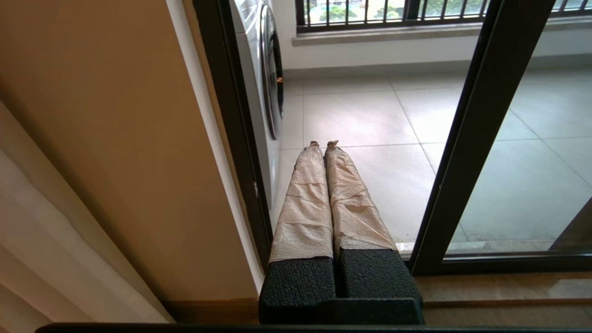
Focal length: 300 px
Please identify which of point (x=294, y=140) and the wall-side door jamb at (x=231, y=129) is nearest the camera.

The wall-side door jamb at (x=231, y=129)

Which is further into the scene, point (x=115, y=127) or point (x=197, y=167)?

Point (x=197, y=167)

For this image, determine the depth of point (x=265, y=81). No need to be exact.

Roughly 0.93 m

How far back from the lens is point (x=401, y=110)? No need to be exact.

Roughly 1.72 m

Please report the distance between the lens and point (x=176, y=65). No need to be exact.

Roughly 0.37 m

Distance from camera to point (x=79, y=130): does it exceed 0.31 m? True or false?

True

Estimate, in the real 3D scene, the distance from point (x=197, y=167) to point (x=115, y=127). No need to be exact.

Roughly 0.12 m

